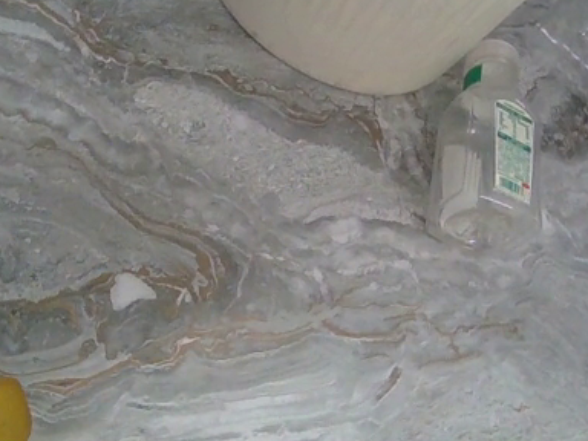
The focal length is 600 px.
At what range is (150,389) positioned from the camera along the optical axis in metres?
0.288

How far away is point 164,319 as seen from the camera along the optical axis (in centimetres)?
30.4

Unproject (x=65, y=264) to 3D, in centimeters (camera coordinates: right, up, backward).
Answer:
(-11.1, -2.1, -29.7)

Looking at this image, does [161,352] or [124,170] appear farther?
[124,170]

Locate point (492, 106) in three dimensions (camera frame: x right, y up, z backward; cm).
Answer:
(13.0, 7.5, -38.4)

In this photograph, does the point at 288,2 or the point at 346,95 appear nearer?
the point at 288,2

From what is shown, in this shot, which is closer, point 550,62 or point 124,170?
point 124,170

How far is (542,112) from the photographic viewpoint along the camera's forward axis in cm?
49.4

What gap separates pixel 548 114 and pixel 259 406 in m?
0.353

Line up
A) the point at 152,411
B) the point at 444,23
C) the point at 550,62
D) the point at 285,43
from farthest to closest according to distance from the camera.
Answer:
the point at 550,62 > the point at 285,43 > the point at 444,23 > the point at 152,411

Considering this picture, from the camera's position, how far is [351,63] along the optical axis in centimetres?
38.7

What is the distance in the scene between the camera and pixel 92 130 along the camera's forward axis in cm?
33.1

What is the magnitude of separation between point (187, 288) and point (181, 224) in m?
0.036

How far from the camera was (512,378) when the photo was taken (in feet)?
1.210

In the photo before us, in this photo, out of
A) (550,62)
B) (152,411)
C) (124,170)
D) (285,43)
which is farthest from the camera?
(550,62)

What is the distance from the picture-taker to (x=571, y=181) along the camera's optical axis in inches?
18.50

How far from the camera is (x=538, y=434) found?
1.179ft

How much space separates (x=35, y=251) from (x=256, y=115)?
0.154 m

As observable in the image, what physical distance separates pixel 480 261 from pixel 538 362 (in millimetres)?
73

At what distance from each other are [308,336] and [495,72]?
0.764 ft

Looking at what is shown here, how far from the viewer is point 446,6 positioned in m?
0.334

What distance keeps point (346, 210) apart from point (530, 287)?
0.465 feet

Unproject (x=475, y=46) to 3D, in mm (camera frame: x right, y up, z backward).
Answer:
(137, 131, -441)
